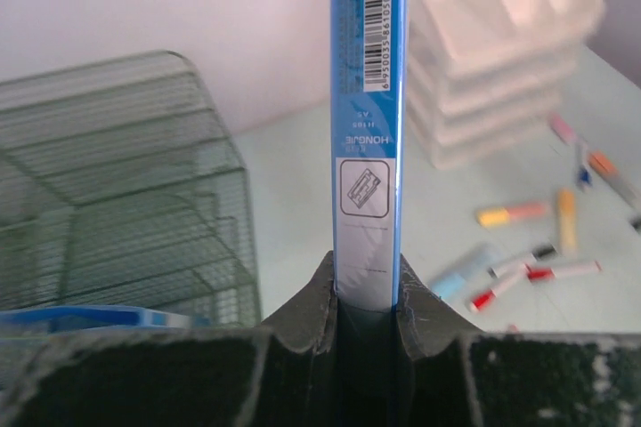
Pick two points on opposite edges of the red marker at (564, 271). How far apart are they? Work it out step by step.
Real size ≈ 11.3 cm
Endpoints: (526, 275), (601, 268)
Size in the image = sqrt((601 - 526)^2 + (275 - 268)^2) = 75 px
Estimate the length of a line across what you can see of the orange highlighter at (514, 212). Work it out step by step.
Real size ≈ 11.9 cm
Endpoints: (477, 219), (548, 206)
Size in the image = sqrt((548 - 477)^2 + (219 - 206)^2) = 72 px
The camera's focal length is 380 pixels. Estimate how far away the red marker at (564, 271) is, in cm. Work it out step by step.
Distance = focal length * real size / size in the image = 380 * 11.3 / 75 = 57.3 cm
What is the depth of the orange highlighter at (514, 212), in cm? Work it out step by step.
Distance = focal length * real size / size in the image = 380 * 11.9 / 72 = 62.8 cm
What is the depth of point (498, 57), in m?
0.491
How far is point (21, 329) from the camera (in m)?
0.397
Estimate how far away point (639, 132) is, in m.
0.689
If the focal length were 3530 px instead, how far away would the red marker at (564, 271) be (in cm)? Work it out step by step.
Distance = focal length * real size / size in the image = 3530 * 11.3 / 75 = 531.9 cm
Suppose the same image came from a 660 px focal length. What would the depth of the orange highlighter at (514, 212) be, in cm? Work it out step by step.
Distance = focal length * real size / size in the image = 660 * 11.9 / 72 = 109.1 cm
